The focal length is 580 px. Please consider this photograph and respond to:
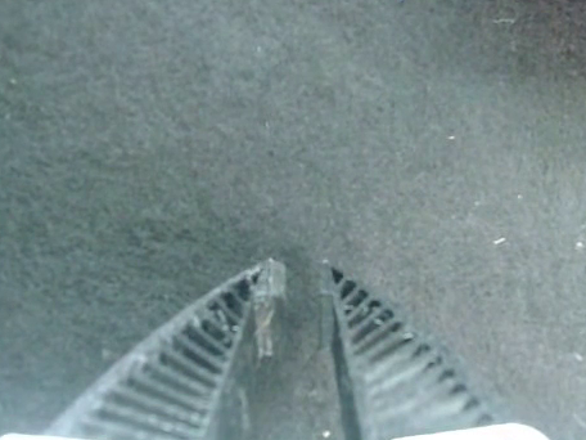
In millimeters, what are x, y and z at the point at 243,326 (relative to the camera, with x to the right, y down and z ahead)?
(-9, 20, 113)

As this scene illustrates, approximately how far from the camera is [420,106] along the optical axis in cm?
15.2

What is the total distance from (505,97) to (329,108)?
49mm

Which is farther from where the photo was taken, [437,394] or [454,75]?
[454,75]

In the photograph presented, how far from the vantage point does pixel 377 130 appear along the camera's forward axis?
15.1 cm

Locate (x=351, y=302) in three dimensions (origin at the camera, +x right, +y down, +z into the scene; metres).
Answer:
(0.012, 0.017, 0.119)

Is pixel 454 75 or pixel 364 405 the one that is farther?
pixel 454 75

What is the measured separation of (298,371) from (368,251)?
0.034m

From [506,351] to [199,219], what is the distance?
0.277 ft

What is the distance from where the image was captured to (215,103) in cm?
14.9

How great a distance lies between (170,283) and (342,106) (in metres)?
0.063

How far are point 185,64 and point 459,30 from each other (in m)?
0.075

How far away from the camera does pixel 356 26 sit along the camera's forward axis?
0.503 feet

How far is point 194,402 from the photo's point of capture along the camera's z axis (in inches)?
3.69

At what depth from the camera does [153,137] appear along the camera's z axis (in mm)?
147

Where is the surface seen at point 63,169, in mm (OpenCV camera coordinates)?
(-56, -12, 145)

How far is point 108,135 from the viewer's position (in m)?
0.146

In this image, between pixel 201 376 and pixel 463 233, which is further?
pixel 463 233

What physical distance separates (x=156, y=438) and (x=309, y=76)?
0.319 ft

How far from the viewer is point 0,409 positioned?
13.8 cm

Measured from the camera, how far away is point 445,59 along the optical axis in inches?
6.07
